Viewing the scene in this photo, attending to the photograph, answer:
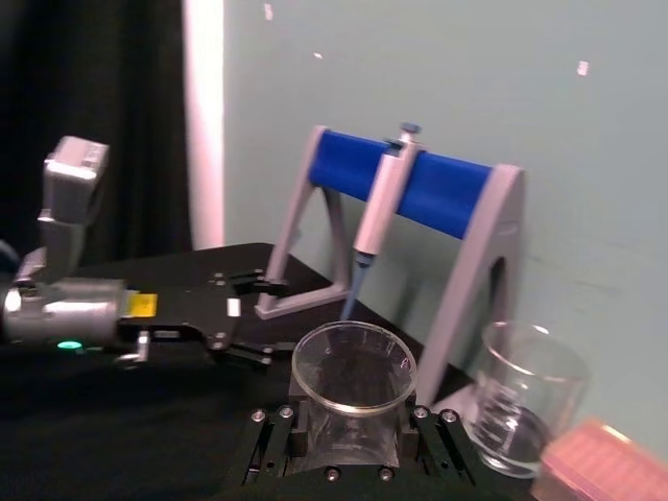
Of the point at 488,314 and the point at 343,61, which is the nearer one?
the point at 488,314

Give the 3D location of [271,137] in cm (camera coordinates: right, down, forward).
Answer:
(-12.3, -23.4, 84.7)

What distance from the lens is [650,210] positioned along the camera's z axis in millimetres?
343

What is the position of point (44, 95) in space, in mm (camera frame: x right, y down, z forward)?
(-569, -308, 807)

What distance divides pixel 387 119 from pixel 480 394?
376 mm

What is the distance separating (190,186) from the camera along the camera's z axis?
104.6 cm

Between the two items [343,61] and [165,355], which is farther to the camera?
[343,61]

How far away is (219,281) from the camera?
39.2 centimetres

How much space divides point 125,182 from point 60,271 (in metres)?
0.696

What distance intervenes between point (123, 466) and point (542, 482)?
362 millimetres

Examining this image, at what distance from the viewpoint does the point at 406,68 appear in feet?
1.752

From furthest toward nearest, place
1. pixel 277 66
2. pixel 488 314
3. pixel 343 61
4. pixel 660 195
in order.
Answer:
pixel 277 66 → pixel 343 61 → pixel 488 314 → pixel 660 195

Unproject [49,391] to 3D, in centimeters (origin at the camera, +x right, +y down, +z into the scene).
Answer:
(-29.1, 14.6, 42.0)

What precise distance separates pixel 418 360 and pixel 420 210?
22.6cm

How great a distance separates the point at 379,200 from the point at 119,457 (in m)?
0.336

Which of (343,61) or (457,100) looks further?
(343,61)

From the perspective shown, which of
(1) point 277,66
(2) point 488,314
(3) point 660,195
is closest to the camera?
(3) point 660,195

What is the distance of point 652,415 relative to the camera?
0.363 meters

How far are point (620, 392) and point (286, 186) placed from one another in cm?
63.2

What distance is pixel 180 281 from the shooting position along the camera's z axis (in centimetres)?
67.7

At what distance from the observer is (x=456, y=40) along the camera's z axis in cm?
46.9

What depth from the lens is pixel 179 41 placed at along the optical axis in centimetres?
90.6

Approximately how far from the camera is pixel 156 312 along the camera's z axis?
34.7 centimetres
